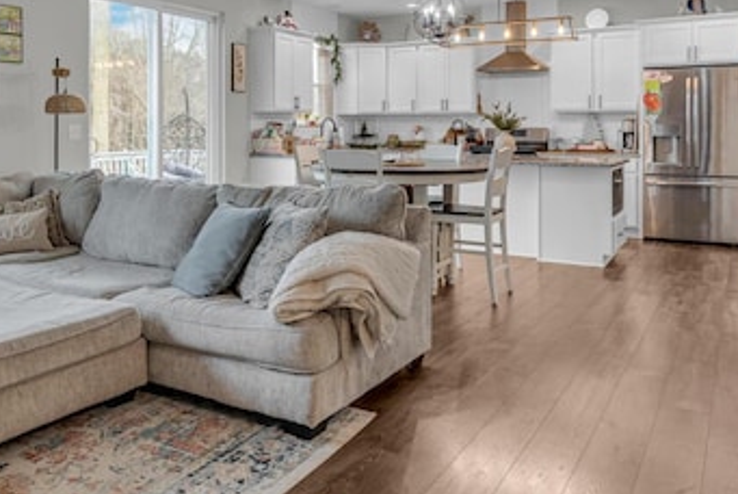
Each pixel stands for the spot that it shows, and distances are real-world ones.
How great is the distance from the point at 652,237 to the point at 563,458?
17.1 feet

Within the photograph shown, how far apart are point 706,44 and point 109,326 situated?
629 centimetres

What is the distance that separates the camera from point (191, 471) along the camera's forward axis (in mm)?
2440

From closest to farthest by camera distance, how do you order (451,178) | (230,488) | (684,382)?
(230,488) → (684,382) → (451,178)

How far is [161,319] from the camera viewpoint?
2.92 meters

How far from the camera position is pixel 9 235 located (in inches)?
146

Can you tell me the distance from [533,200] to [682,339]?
2.33 meters

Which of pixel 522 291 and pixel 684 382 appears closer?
pixel 684 382

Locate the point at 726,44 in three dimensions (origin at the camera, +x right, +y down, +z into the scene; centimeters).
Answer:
(336, -193, 675)

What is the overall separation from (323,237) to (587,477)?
1.33 m

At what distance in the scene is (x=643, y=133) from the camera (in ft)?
23.8

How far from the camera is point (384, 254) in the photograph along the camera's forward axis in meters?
2.90

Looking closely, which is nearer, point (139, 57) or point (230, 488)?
point (230, 488)

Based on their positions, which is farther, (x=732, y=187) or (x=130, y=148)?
(x=732, y=187)

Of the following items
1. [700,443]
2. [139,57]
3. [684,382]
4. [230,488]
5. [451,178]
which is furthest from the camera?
[139,57]

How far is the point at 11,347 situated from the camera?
2.39 metres

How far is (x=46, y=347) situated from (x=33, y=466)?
1.30 ft

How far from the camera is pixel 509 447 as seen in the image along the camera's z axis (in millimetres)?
2700

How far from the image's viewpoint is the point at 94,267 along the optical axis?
139 inches

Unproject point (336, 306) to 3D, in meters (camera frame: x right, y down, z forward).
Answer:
(-0.13, 0.22, 2.76)

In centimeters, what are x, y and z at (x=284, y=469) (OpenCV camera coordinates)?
(-30, 74, 248)

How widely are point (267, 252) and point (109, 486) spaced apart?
43.2 inches

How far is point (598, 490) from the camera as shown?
242cm
